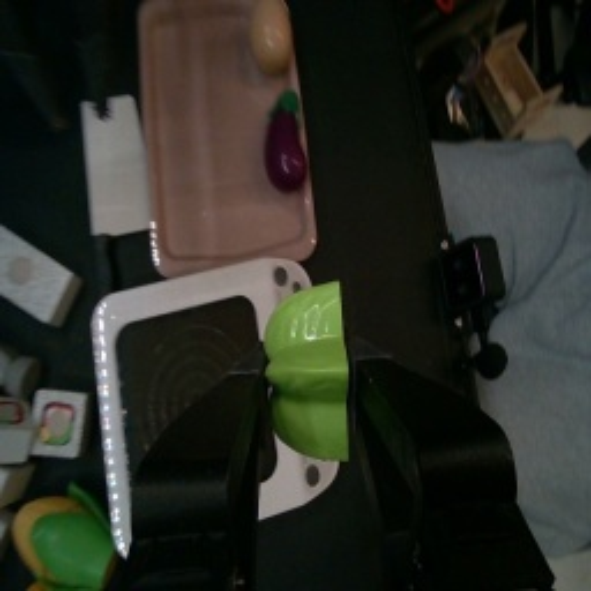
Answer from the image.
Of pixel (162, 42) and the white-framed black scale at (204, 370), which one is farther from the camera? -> pixel (162, 42)
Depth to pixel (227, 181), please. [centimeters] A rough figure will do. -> approximately 34 cm
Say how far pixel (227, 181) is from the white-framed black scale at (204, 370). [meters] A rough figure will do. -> approximately 0.14 m
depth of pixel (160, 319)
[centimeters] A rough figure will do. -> approximately 29 cm
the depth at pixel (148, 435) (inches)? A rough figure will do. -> approximately 11 in
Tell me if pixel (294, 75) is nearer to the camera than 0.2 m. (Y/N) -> N
